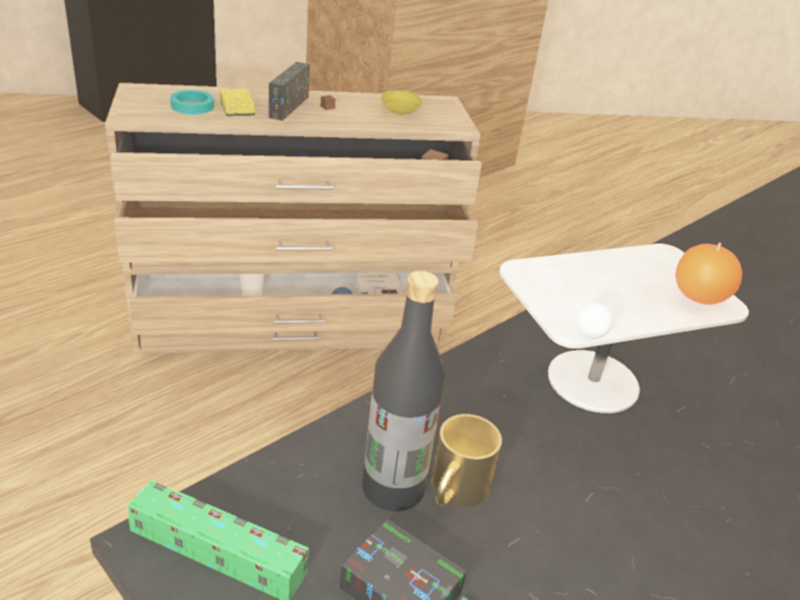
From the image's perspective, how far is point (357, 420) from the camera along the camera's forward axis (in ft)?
3.363

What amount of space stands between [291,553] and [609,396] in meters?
0.528

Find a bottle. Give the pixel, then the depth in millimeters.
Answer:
(405, 404), 812 millimeters

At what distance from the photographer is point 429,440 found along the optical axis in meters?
0.862

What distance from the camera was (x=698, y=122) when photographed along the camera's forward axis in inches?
164.97

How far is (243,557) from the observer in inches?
30.96

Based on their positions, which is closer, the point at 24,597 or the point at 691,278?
the point at 691,278

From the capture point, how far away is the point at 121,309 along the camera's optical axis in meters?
2.339

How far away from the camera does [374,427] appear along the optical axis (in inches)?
33.65

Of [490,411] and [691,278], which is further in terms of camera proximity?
[490,411]

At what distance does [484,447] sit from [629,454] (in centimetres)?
21.6

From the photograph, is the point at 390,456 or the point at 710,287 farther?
the point at 710,287

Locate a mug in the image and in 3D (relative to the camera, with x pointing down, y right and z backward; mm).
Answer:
(464, 469), at (194, 74, -887)

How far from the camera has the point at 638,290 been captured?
41.09 inches

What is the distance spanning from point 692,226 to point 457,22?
4.980ft

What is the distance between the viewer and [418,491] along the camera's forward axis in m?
0.905

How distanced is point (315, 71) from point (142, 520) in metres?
2.423

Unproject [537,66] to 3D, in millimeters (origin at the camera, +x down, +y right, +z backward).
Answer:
(-1181, 696, -3927)

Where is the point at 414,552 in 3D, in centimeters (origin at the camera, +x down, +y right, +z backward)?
(26.5, 1.5, -81.6)
